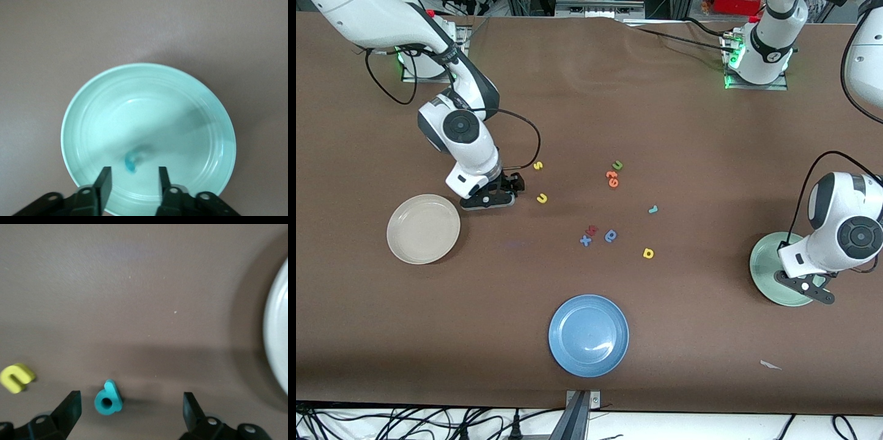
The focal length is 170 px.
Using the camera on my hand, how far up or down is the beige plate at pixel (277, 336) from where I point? up: 57 mm
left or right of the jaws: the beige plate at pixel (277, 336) right
